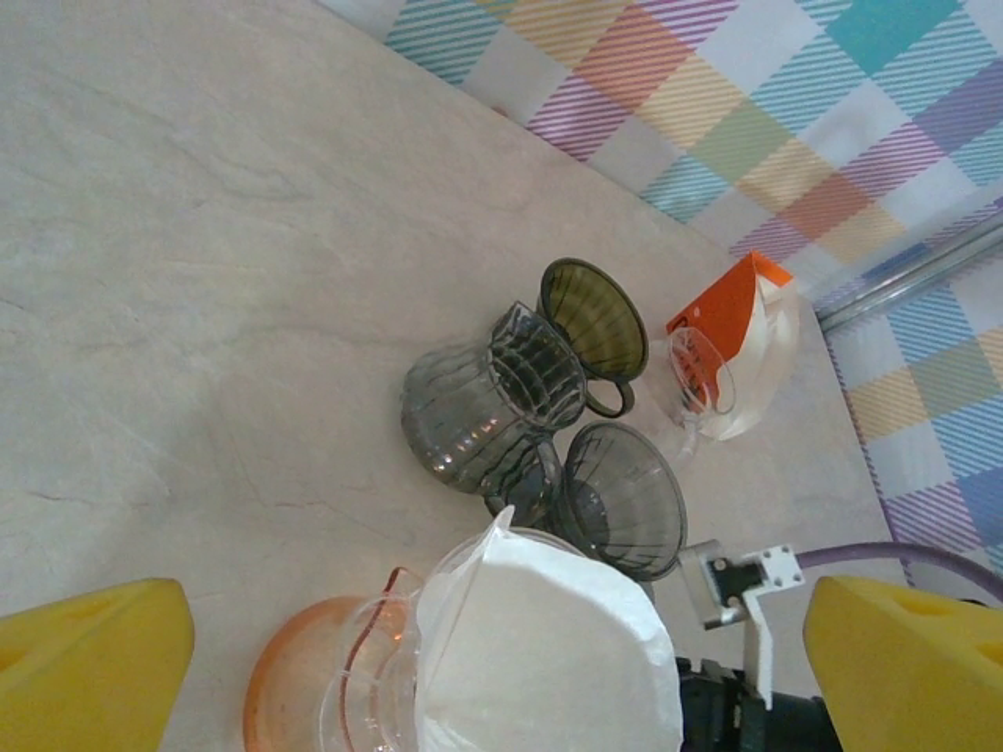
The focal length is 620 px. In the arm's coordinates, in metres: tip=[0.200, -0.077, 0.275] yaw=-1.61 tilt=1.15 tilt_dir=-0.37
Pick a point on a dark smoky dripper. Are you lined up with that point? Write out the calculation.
Dark smoky dripper: at (622, 498)
Spot straight below the gripper: (151, 725)
Gap right in the image: about 0.247 m
Gap up in the image: about 0.143 m
Image right, in the arm's axes = (cos(yaw), sin(yaw)) = (cos(-1.61), sin(-1.61)) = (-0.039, -0.999)
Image up, in the arm's axes = (-sin(yaw), cos(yaw)) = (0.999, -0.039)
Move = gap right * image right + gap up * image up = 0.247 * (-0.039, -0.999) + 0.143 * (0.999, -0.039) = (0.133, -0.252) m
Goal = tip + move = (0.200, -0.077) + (0.133, -0.252) = (0.333, -0.329) m
Length of the move = sqrt(0.133^2 + (-0.252)^2) = 0.285 m
Lined up (within 0.02 m)? 0.285 >= 0.02, so no
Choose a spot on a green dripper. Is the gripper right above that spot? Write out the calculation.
Green dripper: at (593, 320)
Spot straight below the gripper: (151, 725)
Gap right in the image: about 0.239 m
Gap up in the image: about 0.297 m
Image right, in the arm's axes = (cos(yaw), sin(yaw)) = (cos(-1.61), sin(-1.61)) = (-0.039, -0.999)
Image up, in the arm's axes = (-sin(yaw), cos(yaw)) = (0.999, -0.039)
Move = gap right * image right + gap up * image up = 0.239 * (-0.039, -0.999) + 0.297 * (0.999, -0.039) = (0.287, -0.250) m
Goal = tip + move = (0.200, -0.077) + (0.287, -0.250) = (0.487, -0.327) m
Length of the move = sqrt(0.287^2 + (-0.250)^2) = 0.381 m
Lined up (within 0.02 m)? 0.381 >= 0.02, so no
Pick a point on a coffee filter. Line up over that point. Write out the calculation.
Coffee filter: at (549, 658)
Spot straight below the gripper: (151, 725)
Gap right in the image: about 0.102 m
Gap up in the image: about 0.017 m
Image right, in the arm's axes = (cos(yaw), sin(yaw)) = (cos(-1.61), sin(-1.61)) = (-0.039, -0.999)
Image up, in the arm's axes = (-sin(yaw), cos(yaw)) = (0.999, -0.039)
Move = gap right * image right + gap up * image up = 0.102 * (-0.039, -0.999) + 0.017 * (0.999, -0.039) = (0.013, -0.103) m
Goal = tip + move = (0.200, -0.077) + (0.013, -0.103) = (0.213, -0.180) m
Length of the move = sqrt(0.013^2 + (-0.103)^2) = 0.104 m
Lined up already (within 0.02 m)? 0.104 >= 0.02, so no
